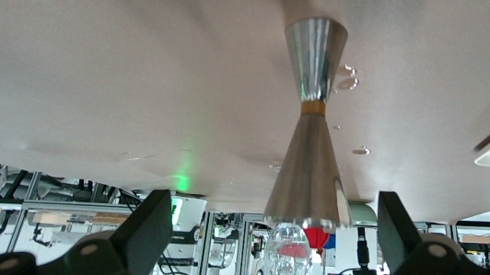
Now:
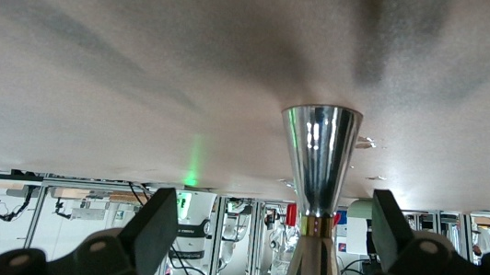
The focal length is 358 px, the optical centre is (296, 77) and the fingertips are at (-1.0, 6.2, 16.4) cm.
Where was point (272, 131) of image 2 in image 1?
[275, 63]
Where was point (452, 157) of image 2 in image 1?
[424, 100]
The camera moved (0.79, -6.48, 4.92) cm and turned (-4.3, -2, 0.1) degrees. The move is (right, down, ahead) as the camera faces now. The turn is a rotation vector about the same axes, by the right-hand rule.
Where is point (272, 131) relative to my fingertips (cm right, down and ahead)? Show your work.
In image 1: (275, 63)
Lens distortion: small
With the camera's turn undone = (275, 63) rotated by (4.3, 2, -0.1) degrees = (287, 36)
Disparity in y = 36 − 131 = -95 px
Pixels from centre = 36 − 77 = -41 px
Depth = (focal length × move down − pixels from centre × move ahead) ÷ disparity = (358 × (-6.48) − (-41) × 4.92) ÷ (-95) = (-2319.84 − (-201.72)) ÷ (-95) = -2118.12 ÷ (-95) = 22.3 cm
Right of the camera = (x − centre x) × depth ÷ focal length = (272 − 296) × 22.3 ÷ 358 = -1.5 cm
Down from the camera = (y − centre y) × depth ÷ focal length = (131 − 77) × 22.3 ÷ 358 = 3.4 cm
Offset = (right, down, depth) − fingertips = (-1.5, 3.4, 22.3) − (-1.0, 6.2, 16.4) = (-0.5, -2.8, 5.9) cm
Would closing now pinch that exact spot? no
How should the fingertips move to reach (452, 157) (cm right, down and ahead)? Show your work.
In image 1: (424, 100)
Lens distortion: small
With the camera's turn undone = (424, 100) rotated by (4.3, 2, -0.1) degrees = (438, 73)
Disparity in y = 73 − 157 = -84 px
Pixels from centre = 73 − 77 = -4 px
Depth = (focal length × move down − pixels from centre × move ahead) ÷ disparity = (358 × (-6.48) − (-4) × 4.92) ÷ (-84) = (-2319.84 − (-19.68)) ÷ (-84) = -2300.16 ÷ (-84) = 27.4 cm
Right of the camera = (x − centre x) × depth ÷ focal length = (452 − 296) × 27.4 ÷ 358 = 11.9 cm
Down from the camera = (y − centre y) × depth ÷ focal length = (157 − 77) × 27.4 ÷ 358 = 6.1 cm
Offset = (right, down, depth) − fingertips = (11.9, 6.1, 27.4) − (-1.0, 6.2, 16.4) = (12.9, -0.1, 11.0) cm
Would closing now pinch that exact spot? no
